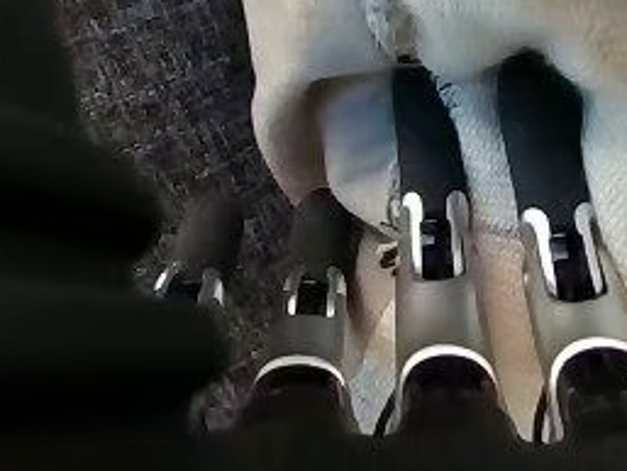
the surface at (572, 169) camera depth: 115 millimeters.
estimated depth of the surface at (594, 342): 100 millimeters.
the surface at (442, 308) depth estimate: 109 millimeters.
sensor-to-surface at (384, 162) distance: 131 millimeters.
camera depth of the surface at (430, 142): 123 millimeters.
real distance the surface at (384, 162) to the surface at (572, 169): 32 millimeters.
